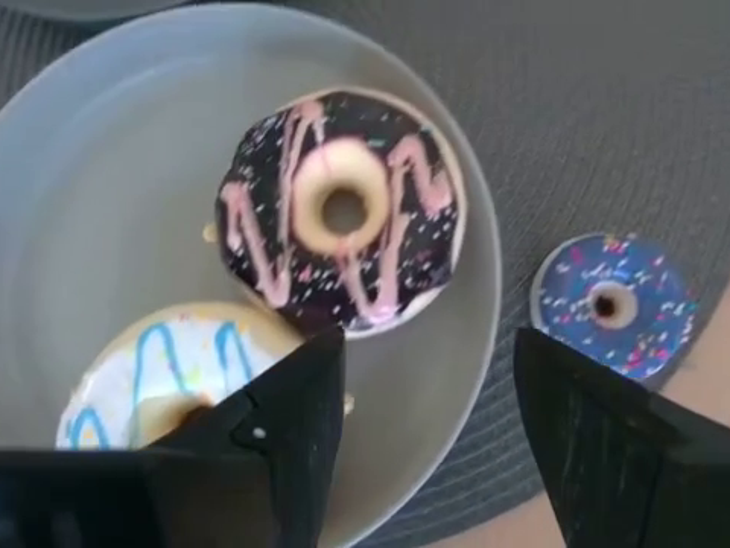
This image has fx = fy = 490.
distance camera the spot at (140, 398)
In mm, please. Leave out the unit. 147
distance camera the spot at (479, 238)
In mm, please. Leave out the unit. 158
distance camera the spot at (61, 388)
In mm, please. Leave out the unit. 183
